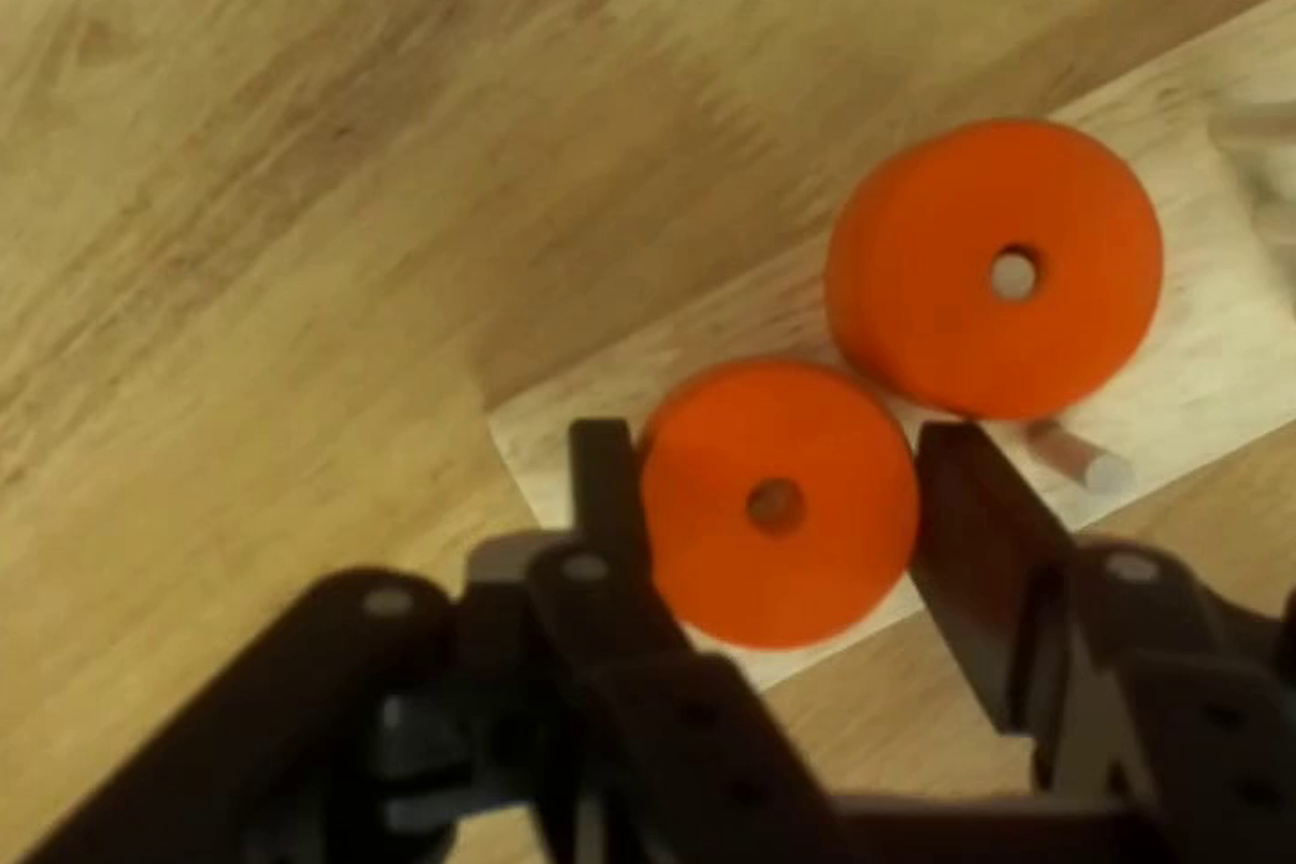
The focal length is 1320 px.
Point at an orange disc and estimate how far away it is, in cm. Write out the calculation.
Pixel: (999, 233)
Edge pixels: (827, 268), (1163, 268)
Size in pixels = 1163 - 827 = 336 px
Real size ≈ 3.9 cm
Depth = focal length * real size / size in pixels = 1320 * 3.9 / 336 = 15.3 cm
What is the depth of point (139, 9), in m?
0.187
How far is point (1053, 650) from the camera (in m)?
0.127
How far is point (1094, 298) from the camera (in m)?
0.161
